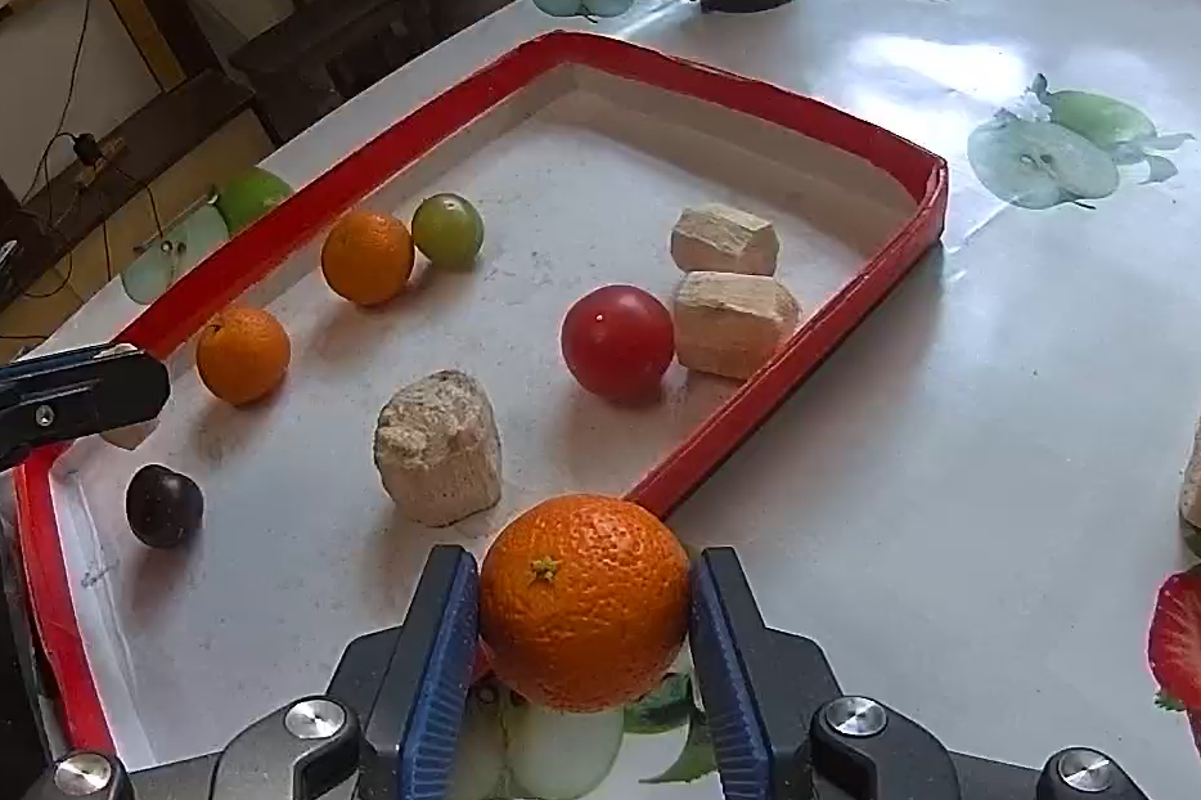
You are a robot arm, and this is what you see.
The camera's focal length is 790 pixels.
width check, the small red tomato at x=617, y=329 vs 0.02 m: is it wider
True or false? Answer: true
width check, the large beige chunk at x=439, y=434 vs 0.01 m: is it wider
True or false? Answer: true
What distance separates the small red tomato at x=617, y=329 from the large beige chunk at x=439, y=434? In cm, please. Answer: Roughly 5.5 cm.
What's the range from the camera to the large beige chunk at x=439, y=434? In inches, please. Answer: Around 8.1 in.
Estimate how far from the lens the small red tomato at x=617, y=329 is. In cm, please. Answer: Estimated at 21.4 cm.
